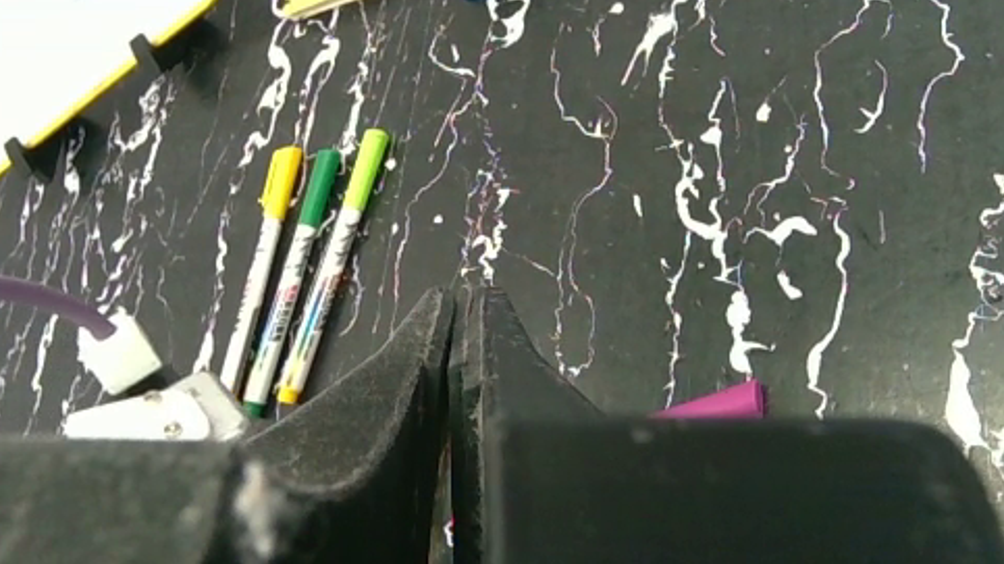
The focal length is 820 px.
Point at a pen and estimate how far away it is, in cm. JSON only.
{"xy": [373, 140], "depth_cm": 41.4}
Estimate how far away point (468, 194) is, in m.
0.378
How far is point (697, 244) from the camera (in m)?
0.307
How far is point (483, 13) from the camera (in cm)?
41.1
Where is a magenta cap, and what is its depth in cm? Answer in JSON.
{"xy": [738, 400], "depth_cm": 26.9}
